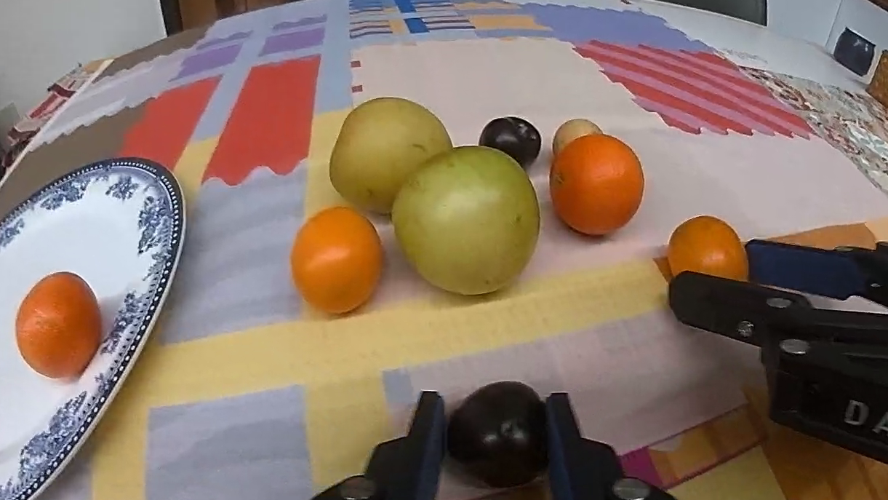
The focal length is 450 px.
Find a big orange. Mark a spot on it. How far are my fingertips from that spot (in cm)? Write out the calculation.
Where the fingertips would meet: at (492, 409), depth: about 13.1 cm
Big orange: at (597, 184), depth: about 15.7 cm
Ahead = object depth - fingertip depth = 15.7 - 13.1 = 2.6 cm
Right of the fingertips: about 3.8 cm
Down from the fingertips: about -7.4 cm
Distance = sqrt(ahead^2 + right^2 + down^2) = sqrt(2.6^2 + 3.8^2 + (-7.4)^2) = 8.7 cm
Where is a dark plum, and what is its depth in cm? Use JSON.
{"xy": [499, 435], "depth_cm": 10.6}
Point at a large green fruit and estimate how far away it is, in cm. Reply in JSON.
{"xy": [466, 220], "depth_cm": 12.9}
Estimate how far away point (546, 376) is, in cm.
13.9
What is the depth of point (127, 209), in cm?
16.6
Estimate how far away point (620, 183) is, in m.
0.158
